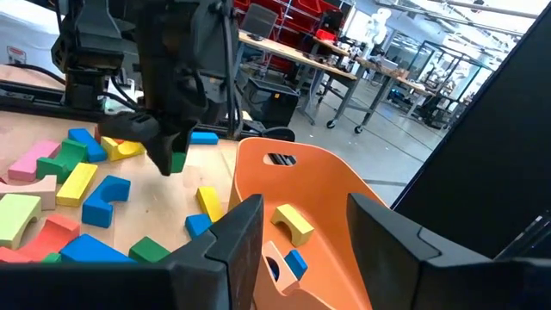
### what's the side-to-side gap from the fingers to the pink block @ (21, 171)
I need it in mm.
315 mm left or so.

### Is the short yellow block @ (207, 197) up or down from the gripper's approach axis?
Move down.

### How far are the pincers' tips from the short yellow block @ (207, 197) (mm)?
328 mm in a straight line.

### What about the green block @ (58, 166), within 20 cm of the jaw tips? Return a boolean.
False

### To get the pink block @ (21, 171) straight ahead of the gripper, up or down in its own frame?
Move down.

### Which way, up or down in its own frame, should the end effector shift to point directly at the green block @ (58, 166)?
You'd move down.

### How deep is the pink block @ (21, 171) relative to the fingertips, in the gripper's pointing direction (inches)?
The pink block @ (21, 171): 8.1 in.

